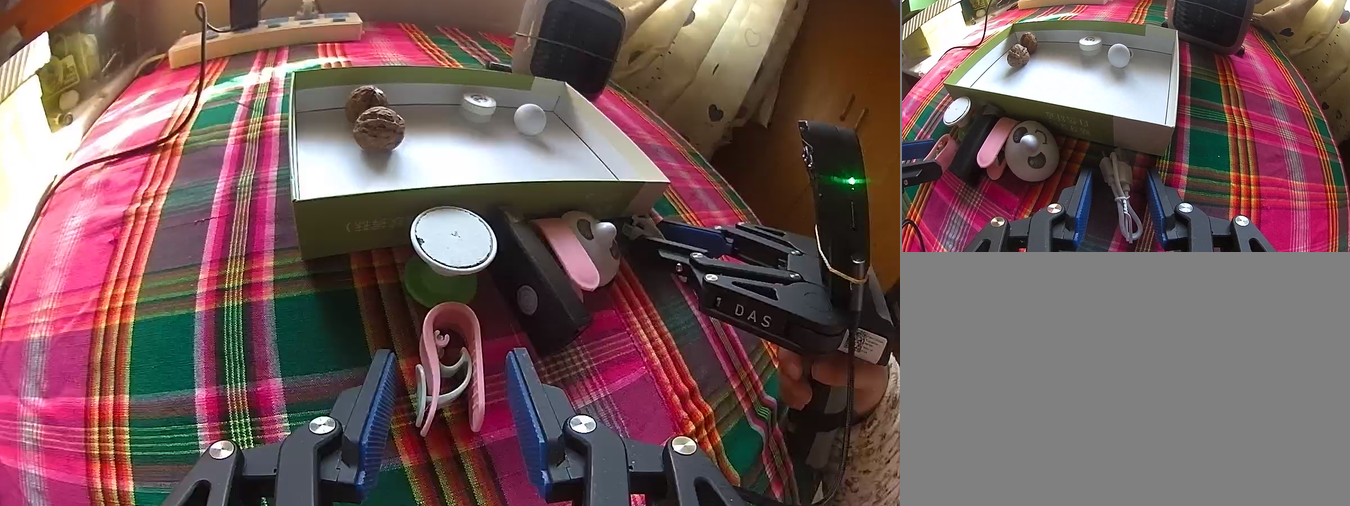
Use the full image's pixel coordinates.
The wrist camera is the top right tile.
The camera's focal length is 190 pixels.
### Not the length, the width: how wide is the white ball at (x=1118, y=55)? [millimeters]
I'd put it at 26 millimeters.

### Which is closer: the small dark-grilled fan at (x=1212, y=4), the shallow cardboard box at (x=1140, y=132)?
The shallow cardboard box is closer to the camera.

